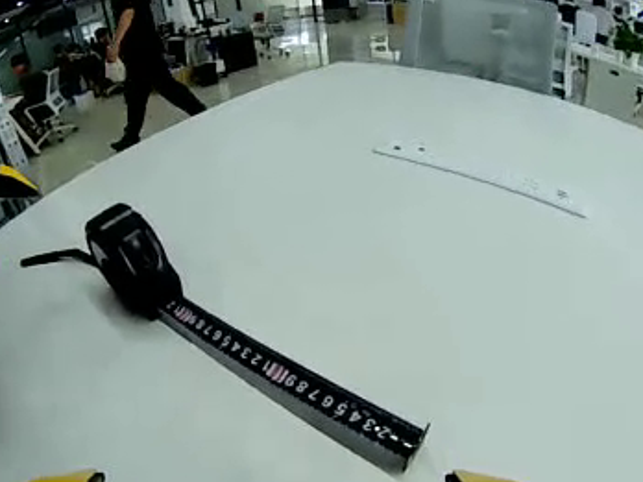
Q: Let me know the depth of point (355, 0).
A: About 563.8 cm.
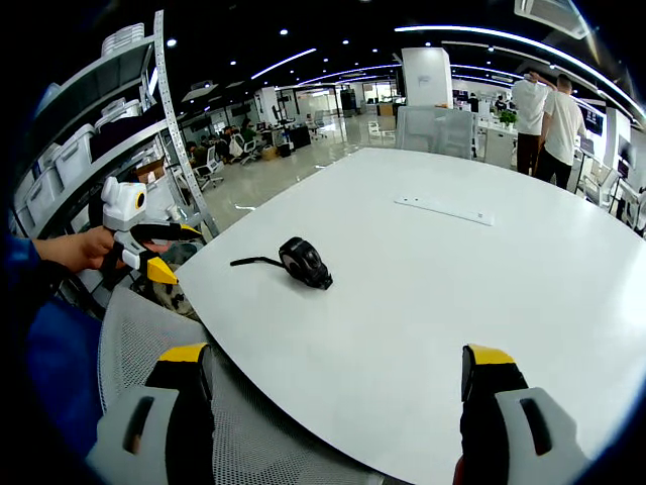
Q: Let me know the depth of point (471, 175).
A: About 70.9 cm.
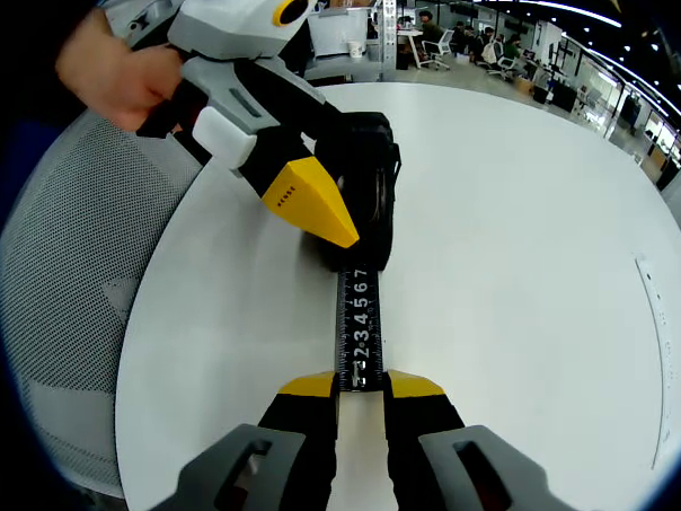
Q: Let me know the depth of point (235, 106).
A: About 8.6 cm.
